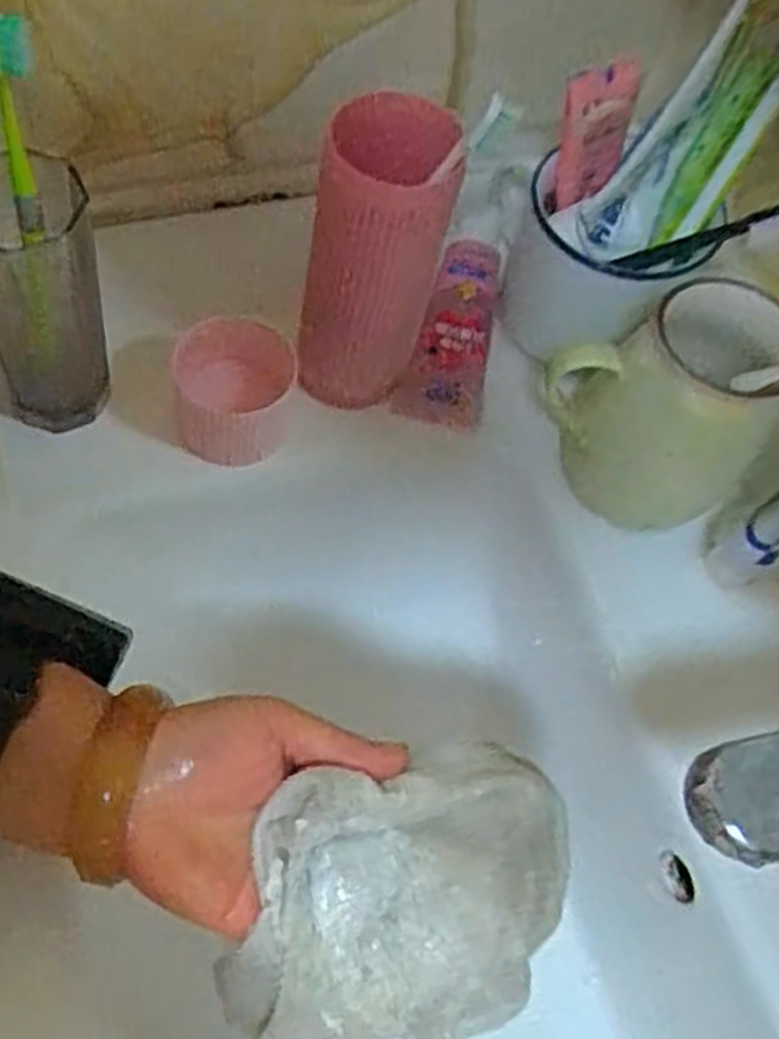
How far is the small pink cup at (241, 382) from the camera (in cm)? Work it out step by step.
Opposite edges: (232, 316), (233, 467)
Real size ≈ 7.9 cm
Size in the image = √((233 − 232)² + (467 − 316)²) = 151 px
Focal length ≈ 940 px
Depth = focal length × real size ÷ size in the image = 940 × 7.9 ÷ 151 = 49.2 cm
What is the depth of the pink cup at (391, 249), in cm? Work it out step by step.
Opposite edges: (404, 92), (341, 408)
Real size ≈ 15.8 cm
Size in the image = √((404 − 341)² + (408 − 92)²) = 322 px
Depth = focal length × real size ÷ size in the image = 940 × 15.8 ÷ 322 = 46.1 cm
